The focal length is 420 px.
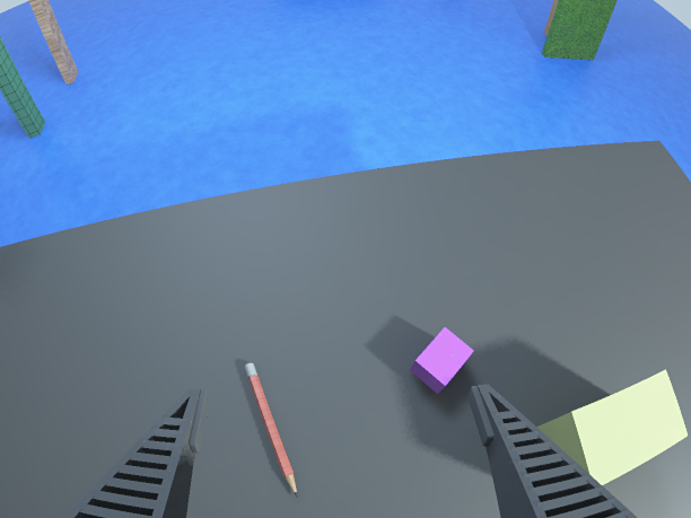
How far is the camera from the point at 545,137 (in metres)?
1.701

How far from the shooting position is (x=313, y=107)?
173.0cm

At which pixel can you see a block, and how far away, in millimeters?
[440, 360], 327 millimeters

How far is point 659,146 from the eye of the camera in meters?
0.539

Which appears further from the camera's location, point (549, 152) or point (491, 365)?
point (549, 152)

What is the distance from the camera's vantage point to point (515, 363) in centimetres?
35.3

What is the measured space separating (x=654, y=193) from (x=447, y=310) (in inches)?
15.15

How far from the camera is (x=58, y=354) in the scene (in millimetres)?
337

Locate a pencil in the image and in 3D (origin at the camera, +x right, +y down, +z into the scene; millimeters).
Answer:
(270, 426), at (-58, 133, 312)

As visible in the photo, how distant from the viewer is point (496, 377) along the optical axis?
346 millimetres

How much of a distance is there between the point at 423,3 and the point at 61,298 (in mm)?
2790

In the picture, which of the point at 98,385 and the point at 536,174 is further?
the point at 536,174

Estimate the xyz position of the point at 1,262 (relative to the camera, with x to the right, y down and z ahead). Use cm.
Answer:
(-41.6, 0.4, 38.9)

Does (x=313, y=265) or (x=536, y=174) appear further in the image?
(x=536, y=174)

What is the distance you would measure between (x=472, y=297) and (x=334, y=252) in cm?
14.1

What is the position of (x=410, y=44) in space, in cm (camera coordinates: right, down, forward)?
(36.8, -116.5, 206.6)

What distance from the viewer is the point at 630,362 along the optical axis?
0.352 meters

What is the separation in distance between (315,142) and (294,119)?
0.588ft

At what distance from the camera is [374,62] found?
76.57 inches
